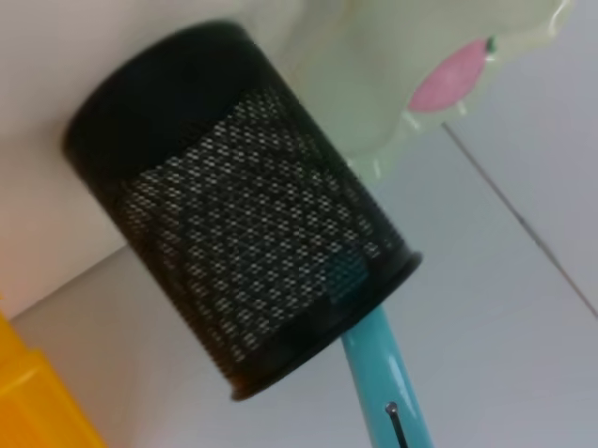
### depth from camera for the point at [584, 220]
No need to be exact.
about 0.46m

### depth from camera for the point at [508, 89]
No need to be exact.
about 0.47m

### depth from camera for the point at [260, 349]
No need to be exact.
about 0.17m

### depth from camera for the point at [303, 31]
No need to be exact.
about 0.24m

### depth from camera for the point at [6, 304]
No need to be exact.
about 0.31m

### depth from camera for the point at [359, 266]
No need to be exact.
about 0.17m

